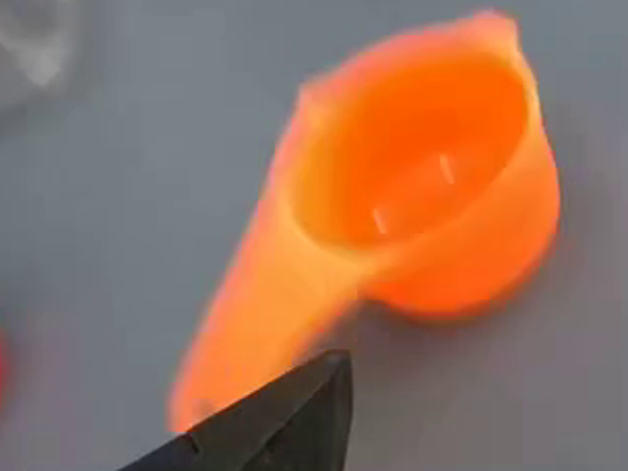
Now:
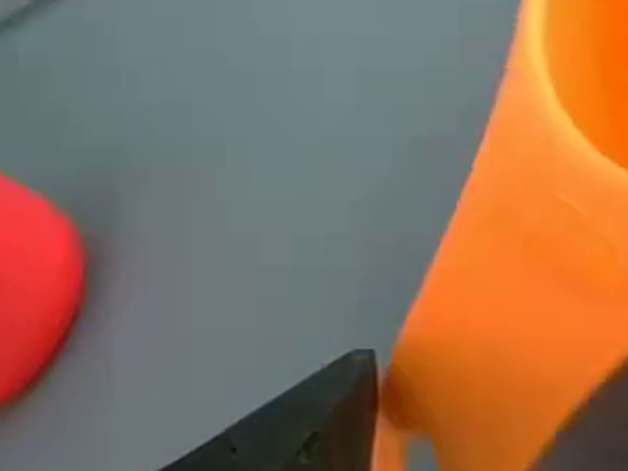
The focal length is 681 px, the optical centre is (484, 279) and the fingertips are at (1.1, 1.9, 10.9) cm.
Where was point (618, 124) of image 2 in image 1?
[334, 231]
